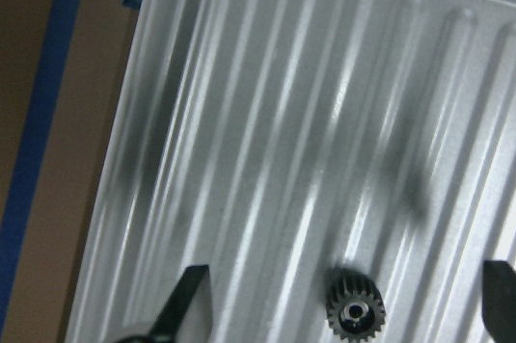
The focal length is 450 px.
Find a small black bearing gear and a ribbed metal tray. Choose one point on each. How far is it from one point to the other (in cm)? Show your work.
Small black bearing gear: at (354, 303), depth ≈ 16.7 cm
Ribbed metal tray: at (369, 87), depth ≈ 16.6 cm
Difference in the image plane ≈ 8.1 cm
Depth difference = 16.7 − 16.6 = 0.1 cm
Distance = √(difference in the image plane² + depth difference²) = √(8.1² + 0.1²) = 8.1 cm
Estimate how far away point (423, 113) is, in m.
0.17
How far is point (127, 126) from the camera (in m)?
0.17
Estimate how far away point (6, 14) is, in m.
0.17
